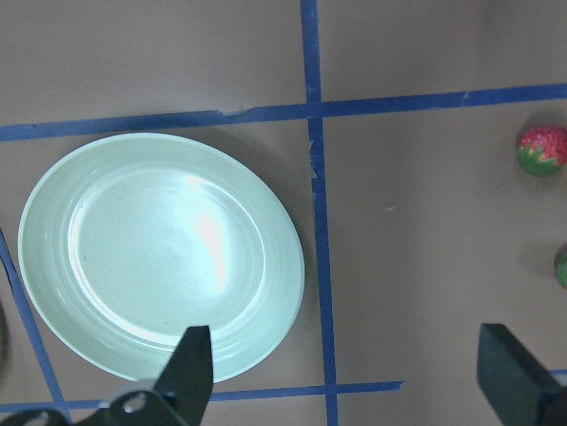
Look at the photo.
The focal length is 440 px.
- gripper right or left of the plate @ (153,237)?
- right
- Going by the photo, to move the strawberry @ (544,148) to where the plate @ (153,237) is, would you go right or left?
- left
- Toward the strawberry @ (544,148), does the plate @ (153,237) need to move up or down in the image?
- up
